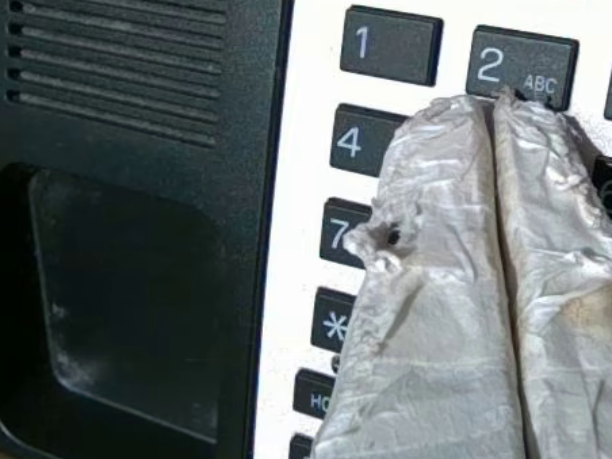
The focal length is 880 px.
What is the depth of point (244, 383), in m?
0.15
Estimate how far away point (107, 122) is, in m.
0.15
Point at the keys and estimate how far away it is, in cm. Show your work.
Location: (530, 75)
Opposite edges: (470, 57), (572, 76)
Apparent size = √((572 − 470)² + (76 − 57)²) = 104 px
Physical size ≈ 1.5 cm
Distance from the camera = focal length × physical size / apparent size = 880 × 1.5 / 104 = 12.7 cm
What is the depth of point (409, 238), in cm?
9.2
